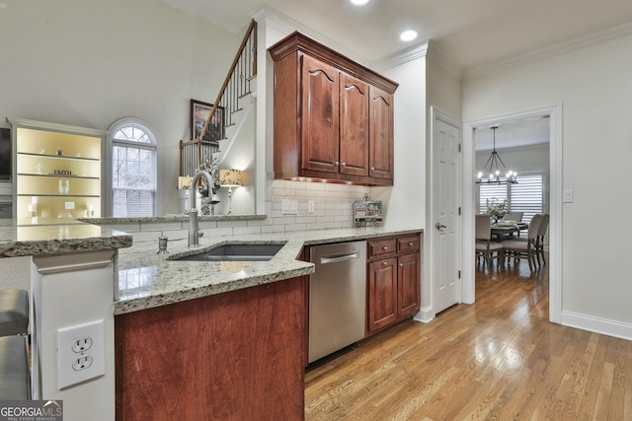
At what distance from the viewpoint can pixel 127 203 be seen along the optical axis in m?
4.90

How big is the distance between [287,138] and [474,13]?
1882mm

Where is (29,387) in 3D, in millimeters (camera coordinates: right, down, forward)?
(-791, 490, 853)

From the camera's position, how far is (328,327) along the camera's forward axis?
7.23 feet

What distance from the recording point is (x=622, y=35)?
107 inches

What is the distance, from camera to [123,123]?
4.70 metres

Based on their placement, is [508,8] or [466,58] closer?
[508,8]

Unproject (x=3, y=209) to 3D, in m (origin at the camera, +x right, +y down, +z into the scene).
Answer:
(-3.80, -0.01, 3.75)

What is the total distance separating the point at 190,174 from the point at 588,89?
515cm

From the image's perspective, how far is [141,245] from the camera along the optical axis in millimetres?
1804

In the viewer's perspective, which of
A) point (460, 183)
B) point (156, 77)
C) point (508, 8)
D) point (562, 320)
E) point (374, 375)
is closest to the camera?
point (374, 375)

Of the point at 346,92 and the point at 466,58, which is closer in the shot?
the point at 346,92

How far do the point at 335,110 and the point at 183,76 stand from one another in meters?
3.88

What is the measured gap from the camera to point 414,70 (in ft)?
10.3

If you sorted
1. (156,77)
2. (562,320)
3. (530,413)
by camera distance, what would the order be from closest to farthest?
1. (530,413)
2. (562,320)
3. (156,77)

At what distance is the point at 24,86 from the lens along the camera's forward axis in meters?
3.98

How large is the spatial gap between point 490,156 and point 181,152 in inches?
312

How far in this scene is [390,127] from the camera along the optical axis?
10.8ft

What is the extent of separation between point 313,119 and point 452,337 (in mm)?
2203

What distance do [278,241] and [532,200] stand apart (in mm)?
8391

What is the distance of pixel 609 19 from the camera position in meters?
2.64

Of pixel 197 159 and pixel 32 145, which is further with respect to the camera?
pixel 197 159

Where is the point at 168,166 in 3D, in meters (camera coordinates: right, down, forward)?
(-2.49, -0.75, 5.21)
